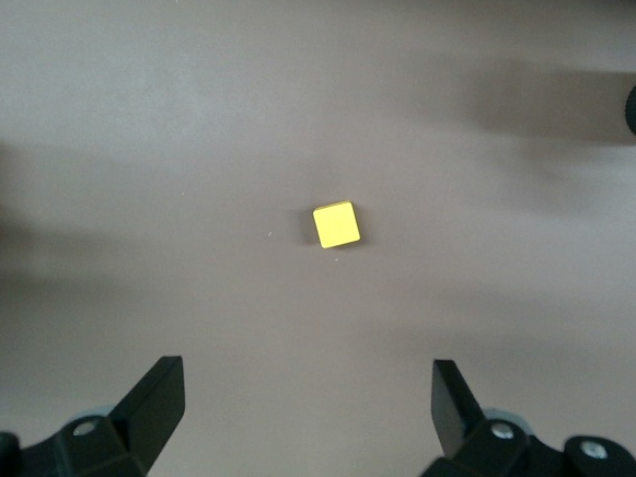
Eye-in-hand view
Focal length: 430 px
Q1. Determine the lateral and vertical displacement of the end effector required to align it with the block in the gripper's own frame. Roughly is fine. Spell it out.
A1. One centimetre right, one centimetre up.

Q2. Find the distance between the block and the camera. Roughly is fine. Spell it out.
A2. Fifty-four centimetres.

